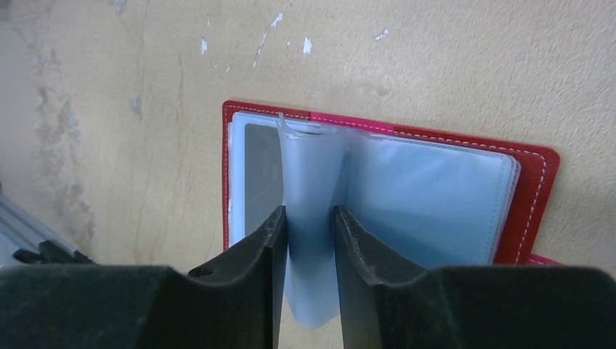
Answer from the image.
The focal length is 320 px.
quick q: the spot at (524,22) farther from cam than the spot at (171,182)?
no
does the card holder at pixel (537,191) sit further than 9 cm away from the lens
yes
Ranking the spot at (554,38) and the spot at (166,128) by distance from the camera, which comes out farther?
the spot at (166,128)
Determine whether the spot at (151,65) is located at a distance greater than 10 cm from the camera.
yes
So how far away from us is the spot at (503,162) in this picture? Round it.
roughly 12 cm
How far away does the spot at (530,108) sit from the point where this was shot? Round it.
roughly 11 cm
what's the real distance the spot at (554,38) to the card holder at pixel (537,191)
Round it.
roughly 5 cm
